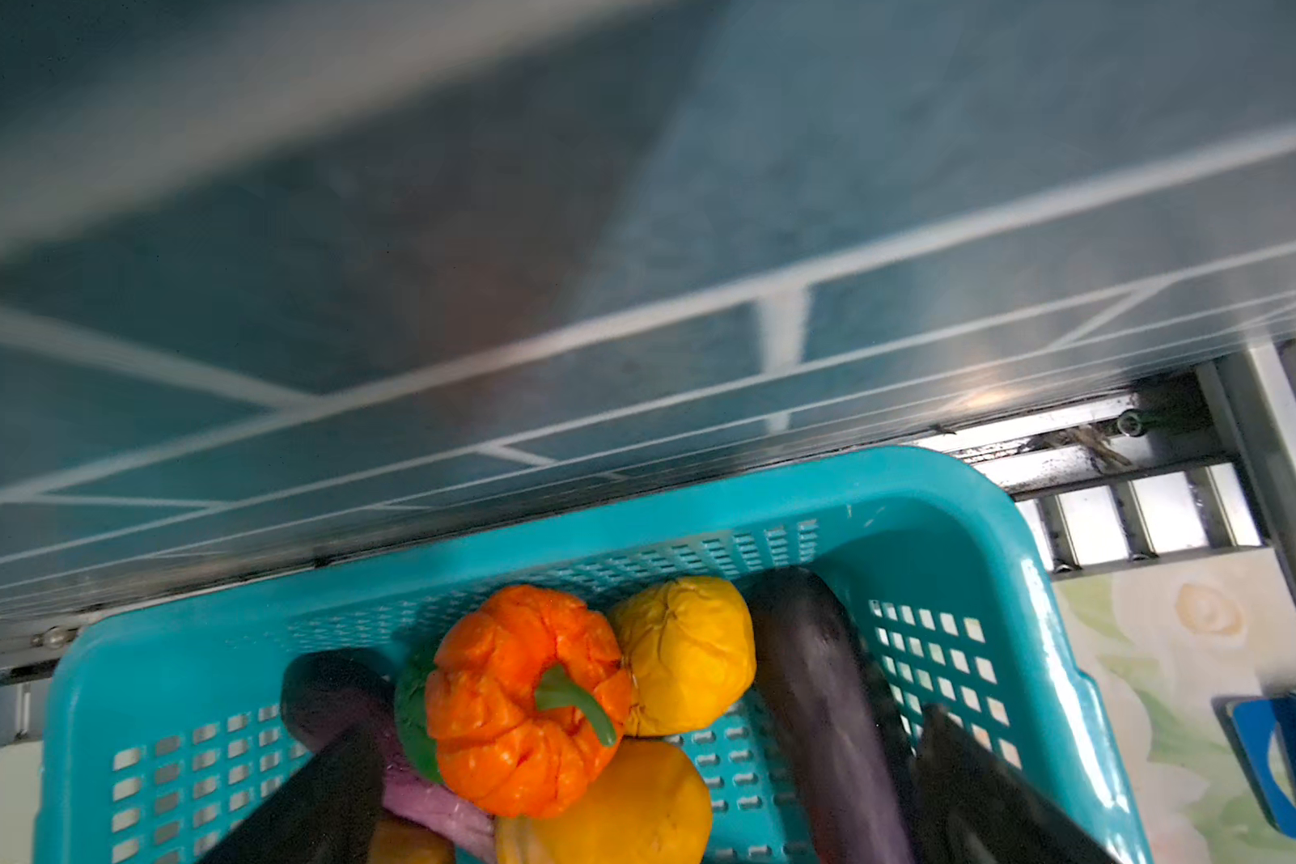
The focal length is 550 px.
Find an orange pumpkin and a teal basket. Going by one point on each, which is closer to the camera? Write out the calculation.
Orange pumpkin: at (526, 683), depth: about 17.5 cm
Teal basket: at (170, 750), depth: about 23.5 cm
Comparison: 17.5 < 23.5
Closer: orange pumpkin
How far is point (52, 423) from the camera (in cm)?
6.4
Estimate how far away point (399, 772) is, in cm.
24.3
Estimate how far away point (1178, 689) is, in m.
0.216
